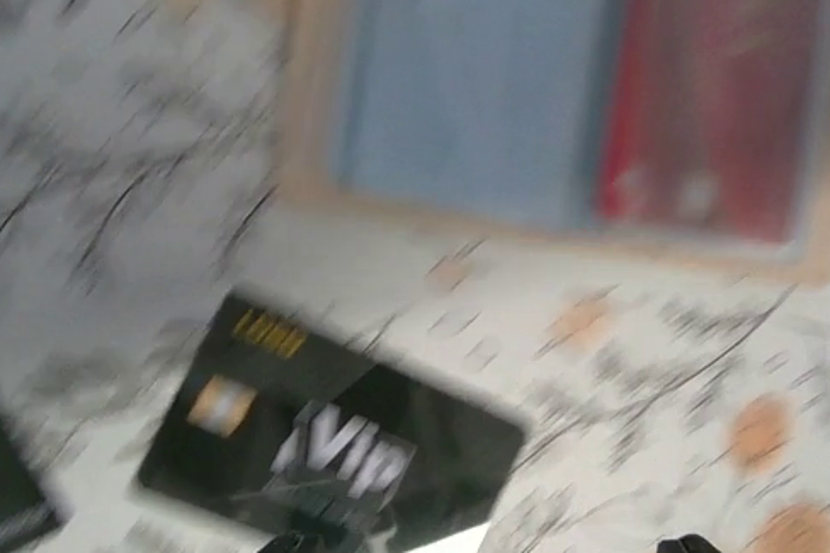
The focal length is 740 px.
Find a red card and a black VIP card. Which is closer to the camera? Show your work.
Red card: pixel (704, 160), depth ≈ 20.6 cm
Black VIP card: pixel (310, 441), depth ≈ 18.2 cm
Depths: 18.2 < 20.6
Answer: black VIP card
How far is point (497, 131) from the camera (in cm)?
18.9
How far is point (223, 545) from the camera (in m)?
0.178
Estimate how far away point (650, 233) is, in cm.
20.4
